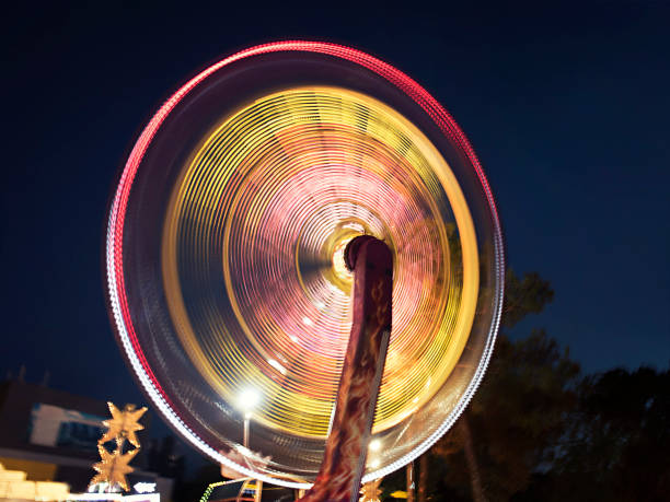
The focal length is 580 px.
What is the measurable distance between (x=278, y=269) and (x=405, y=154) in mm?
1799

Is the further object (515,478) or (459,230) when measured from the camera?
(515,478)

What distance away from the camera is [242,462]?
14.8ft

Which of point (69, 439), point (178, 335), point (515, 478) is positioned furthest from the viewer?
point (69, 439)

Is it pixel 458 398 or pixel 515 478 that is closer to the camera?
pixel 458 398

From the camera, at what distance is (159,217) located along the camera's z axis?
16.9ft

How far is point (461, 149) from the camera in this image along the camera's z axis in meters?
6.01

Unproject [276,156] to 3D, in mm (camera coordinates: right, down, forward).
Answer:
(-598, -961, 5887)

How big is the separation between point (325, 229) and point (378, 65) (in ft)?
5.81

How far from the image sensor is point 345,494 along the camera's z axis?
13.4 feet

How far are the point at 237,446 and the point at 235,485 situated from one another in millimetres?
4143

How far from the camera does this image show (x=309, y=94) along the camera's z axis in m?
5.71

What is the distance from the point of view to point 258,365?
5.47 m

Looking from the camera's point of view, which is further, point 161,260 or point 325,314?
point 325,314

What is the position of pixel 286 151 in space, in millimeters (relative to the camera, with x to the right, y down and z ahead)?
(-500, -1023, 5926)

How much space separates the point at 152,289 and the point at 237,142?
1.63 m

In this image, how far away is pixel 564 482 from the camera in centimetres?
1836

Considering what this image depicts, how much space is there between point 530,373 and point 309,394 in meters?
11.7

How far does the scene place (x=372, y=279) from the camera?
5.00m

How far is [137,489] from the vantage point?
10.8 m

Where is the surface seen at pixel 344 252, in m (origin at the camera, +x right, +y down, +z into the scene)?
(0.09, 0.01, 5.74)

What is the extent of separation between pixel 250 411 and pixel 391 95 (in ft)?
11.0

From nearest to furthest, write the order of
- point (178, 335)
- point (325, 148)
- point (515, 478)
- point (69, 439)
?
point (178, 335), point (325, 148), point (515, 478), point (69, 439)
